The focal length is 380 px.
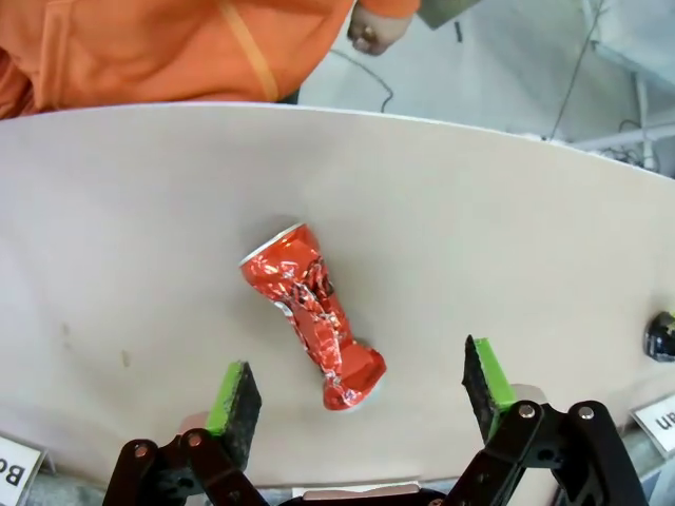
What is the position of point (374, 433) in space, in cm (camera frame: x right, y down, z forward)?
(2.9, 14.0, 28.4)

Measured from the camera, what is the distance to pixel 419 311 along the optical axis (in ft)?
0.919

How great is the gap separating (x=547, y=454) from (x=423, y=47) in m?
1.381

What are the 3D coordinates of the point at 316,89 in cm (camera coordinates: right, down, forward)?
(-7.0, -54.7, 115.3)

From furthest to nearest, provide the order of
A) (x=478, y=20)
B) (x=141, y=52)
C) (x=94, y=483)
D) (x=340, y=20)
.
(x=478, y=20)
(x=340, y=20)
(x=94, y=483)
(x=141, y=52)

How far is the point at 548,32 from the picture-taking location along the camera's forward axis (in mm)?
1252

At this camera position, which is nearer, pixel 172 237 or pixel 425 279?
pixel 172 237

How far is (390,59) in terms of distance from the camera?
117.7cm

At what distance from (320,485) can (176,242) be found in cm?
22.6

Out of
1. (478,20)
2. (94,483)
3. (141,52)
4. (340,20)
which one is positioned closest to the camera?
(141,52)

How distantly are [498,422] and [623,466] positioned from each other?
40 mm

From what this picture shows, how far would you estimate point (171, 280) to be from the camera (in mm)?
253

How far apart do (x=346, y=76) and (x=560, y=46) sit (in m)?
0.976

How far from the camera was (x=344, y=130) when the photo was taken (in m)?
0.262

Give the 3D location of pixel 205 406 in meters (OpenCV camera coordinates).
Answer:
(-0.101, 0.112, 0.263)

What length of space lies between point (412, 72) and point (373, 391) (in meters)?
1.195

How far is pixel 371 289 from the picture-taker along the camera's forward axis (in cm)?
27.3

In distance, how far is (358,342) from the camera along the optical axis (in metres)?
0.276

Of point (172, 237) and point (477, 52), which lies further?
point (477, 52)

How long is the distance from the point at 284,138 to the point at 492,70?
1.301 metres

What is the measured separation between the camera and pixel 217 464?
8.4cm

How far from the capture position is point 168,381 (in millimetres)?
258
